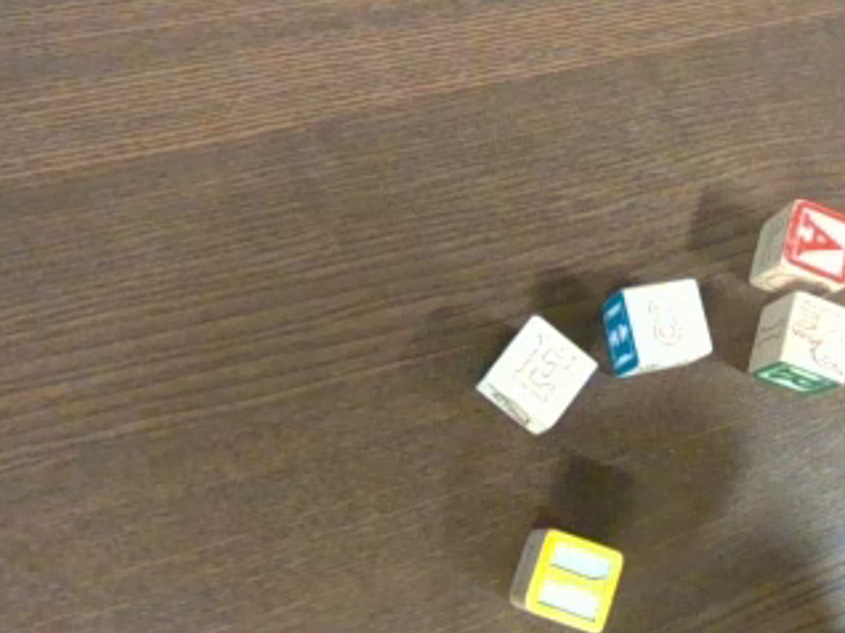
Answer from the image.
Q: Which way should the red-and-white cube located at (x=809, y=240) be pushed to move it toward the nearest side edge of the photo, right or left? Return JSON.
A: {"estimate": "right"}
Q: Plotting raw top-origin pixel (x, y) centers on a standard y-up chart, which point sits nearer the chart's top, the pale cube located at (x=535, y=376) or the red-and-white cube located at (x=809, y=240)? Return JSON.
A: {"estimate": "the pale cube"}
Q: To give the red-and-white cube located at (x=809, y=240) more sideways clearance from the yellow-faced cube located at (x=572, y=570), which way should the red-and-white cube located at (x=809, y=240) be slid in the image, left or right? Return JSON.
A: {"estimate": "right"}
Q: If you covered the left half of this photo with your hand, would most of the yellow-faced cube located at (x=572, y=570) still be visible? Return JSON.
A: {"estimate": "yes"}
